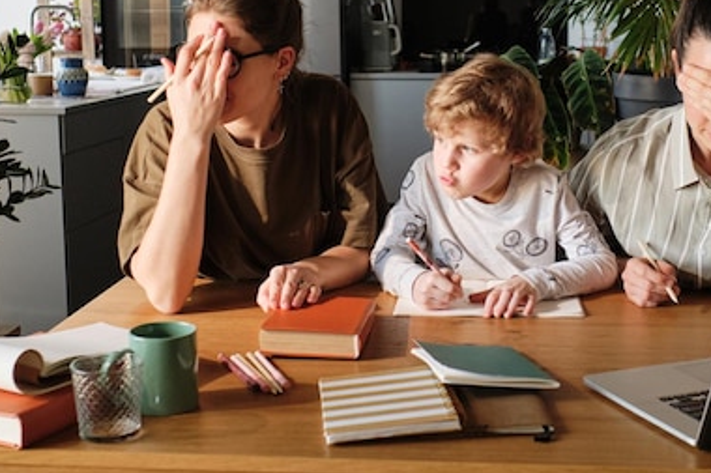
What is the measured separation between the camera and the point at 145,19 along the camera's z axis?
5962 mm

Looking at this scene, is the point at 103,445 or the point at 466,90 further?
the point at 466,90

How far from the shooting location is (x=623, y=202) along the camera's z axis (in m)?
1.82

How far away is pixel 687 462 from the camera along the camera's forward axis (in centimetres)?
106

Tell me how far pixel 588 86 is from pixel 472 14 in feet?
9.91

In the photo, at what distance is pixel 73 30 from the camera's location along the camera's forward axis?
215 inches

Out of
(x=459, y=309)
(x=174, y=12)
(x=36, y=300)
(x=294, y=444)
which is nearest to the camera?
(x=294, y=444)

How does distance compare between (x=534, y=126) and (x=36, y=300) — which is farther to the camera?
(x=36, y=300)

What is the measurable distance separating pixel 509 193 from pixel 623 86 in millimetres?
1743

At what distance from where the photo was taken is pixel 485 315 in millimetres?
1584

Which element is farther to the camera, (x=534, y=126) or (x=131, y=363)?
(x=534, y=126)

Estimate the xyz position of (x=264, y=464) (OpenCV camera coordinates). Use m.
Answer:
(-0.09, 0.23, 1.10)

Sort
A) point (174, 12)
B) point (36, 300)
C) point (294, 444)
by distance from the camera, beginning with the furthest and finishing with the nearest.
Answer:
point (174, 12) > point (36, 300) > point (294, 444)

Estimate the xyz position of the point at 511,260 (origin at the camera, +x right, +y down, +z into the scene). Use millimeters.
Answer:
(264, 41, 1826)

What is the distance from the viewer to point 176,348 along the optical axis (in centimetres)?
120

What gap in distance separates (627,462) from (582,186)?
0.90 m

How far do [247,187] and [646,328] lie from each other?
0.70m

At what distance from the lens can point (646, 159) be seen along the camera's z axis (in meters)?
1.80

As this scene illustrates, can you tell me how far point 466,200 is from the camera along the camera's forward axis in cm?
184

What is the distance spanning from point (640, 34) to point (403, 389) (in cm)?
221

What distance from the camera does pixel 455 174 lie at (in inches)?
70.4

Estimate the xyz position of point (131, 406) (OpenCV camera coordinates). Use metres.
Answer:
(-0.23, 0.18, 1.15)

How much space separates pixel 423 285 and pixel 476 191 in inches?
10.1
